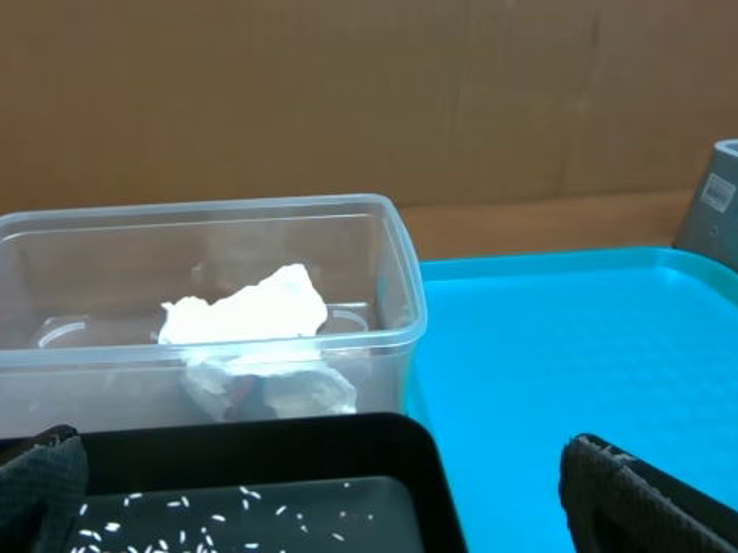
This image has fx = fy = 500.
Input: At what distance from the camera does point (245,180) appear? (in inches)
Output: It's about 23.3 inches away.
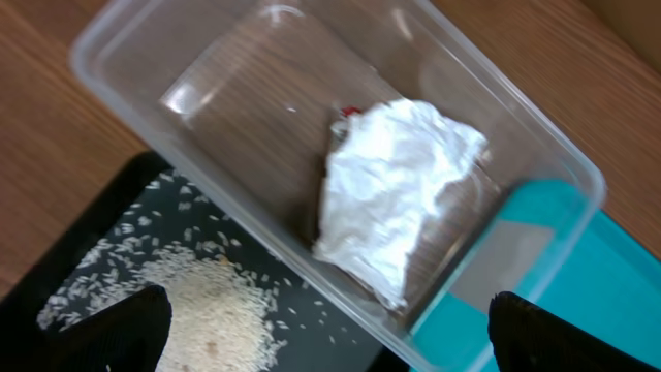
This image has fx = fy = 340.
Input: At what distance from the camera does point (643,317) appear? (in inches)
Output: It's about 13.4 inches away.
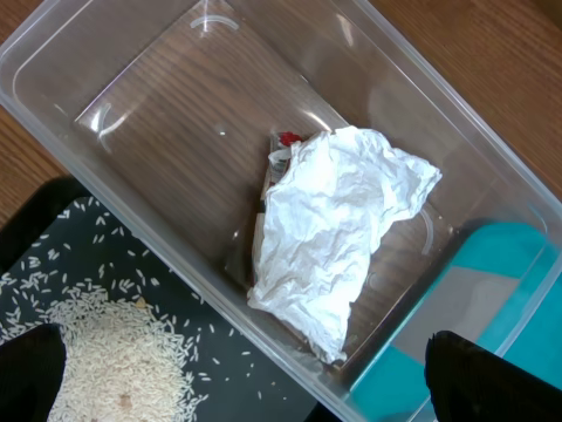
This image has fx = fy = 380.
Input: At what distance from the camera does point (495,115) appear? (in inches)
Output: It's about 14.3 inches away.
